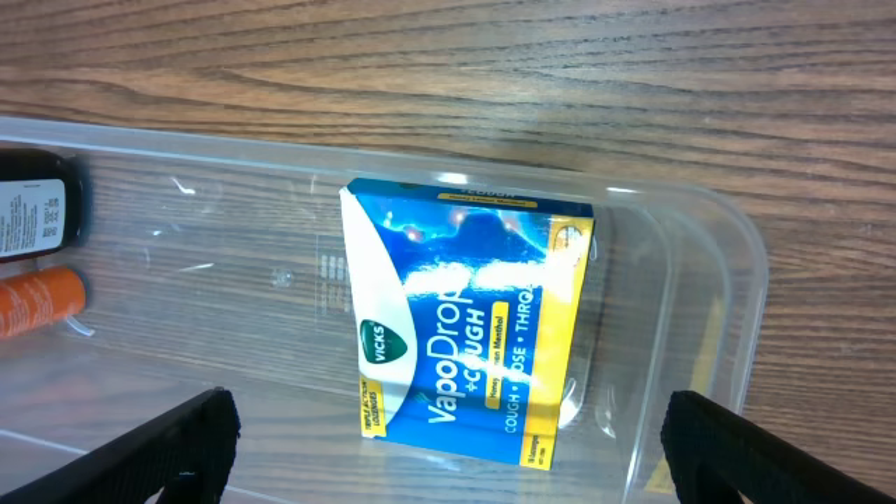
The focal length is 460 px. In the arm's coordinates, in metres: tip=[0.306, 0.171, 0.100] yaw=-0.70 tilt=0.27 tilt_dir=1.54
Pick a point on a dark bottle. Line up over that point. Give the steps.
Dark bottle: at (42, 191)
Going straight down, the gripper lands at: (474, 317)
Offset right in the picture ≈ -0.204 m
Offset up in the picture ≈ 0.036 m
Picture right, in the arm's axes = (cos(yaw), sin(yaw)) = (cos(-0.70), sin(-0.70)) = (0.765, -0.644)
Picture up, in the arm's axes = (-sin(yaw), cos(yaw)) = (0.644, 0.765)
Move = offset right × picture right + offset up × picture up = -0.204 × (0.765, -0.644) + 0.036 × (0.644, 0.765) = (-0.133, 0.159) m
Target = tip + move = (0.306, 0.171) + (-0.133, 0.159) = (0.173, 0.330) m
Length of the move = √((-0.133)² + 0.159²) = 0.207 m
Lined up to begin with (within 0.02 m)? 0.207 ≥ 0.02, so no
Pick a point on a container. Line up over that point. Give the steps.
Container: at (210, 259)
Going straight down, the gripper lands at: (474, 317)
Offset right in the picture ≈ -0.138 m
Offset up in the picture ≈ 0.000 m
Picture right, in the arm's axes = (cos(yaw), sin(yaw)) = (cos(-0.70), sin(-0.70)) = (0.765, -0.644)
Picture up, in the arm's axes = (-sin(yaw), cos(yaw)) = (0.644, 0.765)
Move = offset right × picture right + offset up × picture up = -0.138 × (0.765, -0.644) + 0.000 × (0.644, 0.765) = (-0.106, 0.089) m
Target = tip + move = (0.306, 0.171) + (-0.106, 0.089) = (0.200, 0.260) m
Length of the move = √((-0.106)² + 0.089²) = 0.138 m
Lined up to begin with (within 0.02 m)? 0.138 ≥ 0.02, so no
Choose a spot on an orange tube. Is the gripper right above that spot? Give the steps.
Orange tube: at (42, 294)
Going straight down, the gripper lands at: (474, 317)
Offset right in the picture ≈ -0.217 m
Offset up in the picture ≈ -0.015 m, ignoring height (the point only appears above the landing spot because of the viewpoint)
Picture right, in the arm's axes = (cos(yaw), sin(yaw)) = (cos(-0.70), sin(-0.70)) = (0.765, -0.644)
Picture up, in the arm's axes = (-sin(yaw), cos(yaw)) = (0.644, 0.765)
Move = offset right × picture right + offset up × picture up = -0.217 × (0.765, -0.644) + (-0.015) × (0.644, 0.765) = (-0.176, 0.128) m
Target = tip + move = (0.306, 0.171) + (-0.176, 0.128) = (0.130, 0.299) m
Length of the move = √((-0.176)² + 0.128²) = 0.218 m
Lined up (within 0.02 m)? 0.218 ≥ 0.02, so no
